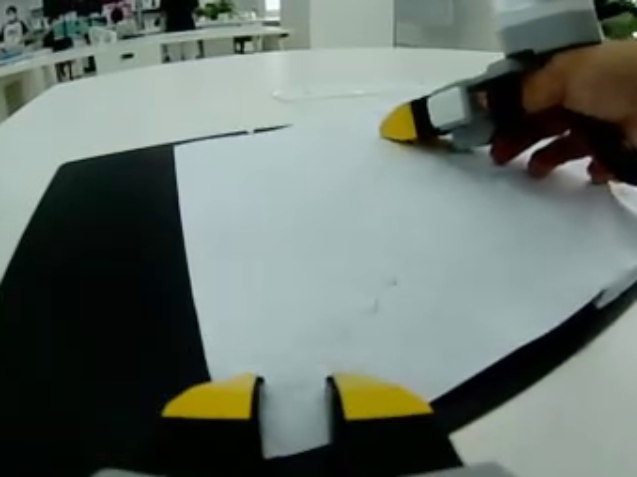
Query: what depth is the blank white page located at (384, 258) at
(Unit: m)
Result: ~0.2 m
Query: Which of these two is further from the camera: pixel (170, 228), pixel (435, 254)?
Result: pixel (170, 228)
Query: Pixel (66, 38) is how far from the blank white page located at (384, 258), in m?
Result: ~5.7 m
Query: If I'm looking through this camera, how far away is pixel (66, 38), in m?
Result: ~4.0 m
